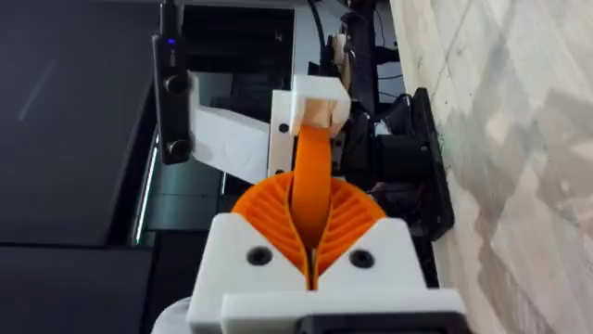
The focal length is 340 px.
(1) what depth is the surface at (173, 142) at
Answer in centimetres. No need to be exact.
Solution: ~30cm
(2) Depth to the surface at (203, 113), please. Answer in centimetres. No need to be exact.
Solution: ~30cm
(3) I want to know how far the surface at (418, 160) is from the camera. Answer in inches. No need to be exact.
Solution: ~16in
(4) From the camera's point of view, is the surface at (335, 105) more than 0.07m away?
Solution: yes
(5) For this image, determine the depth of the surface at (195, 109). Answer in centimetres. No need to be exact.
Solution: ~30cm
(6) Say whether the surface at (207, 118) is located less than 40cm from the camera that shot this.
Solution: yes
